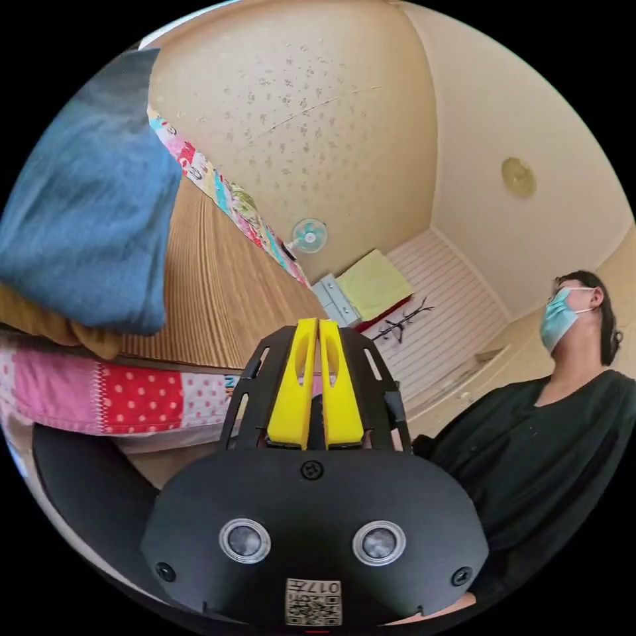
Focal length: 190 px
The z-distance from the camera to the point at (397, 313) is 288 centimeters.
The point at (244, 171) lies at a distance from the point at (436, 292) of about 315 centimeters.
Given the point at (248, 385) and the point at (244, 171), the farther one from the lens is the point at (244, 171).
distance from the point at (248, 385) to the point at (397, 313) is roughly 309 centimeters
Relative to the camera, the point at (248, 173) sits at a depth of 123 centimeters.
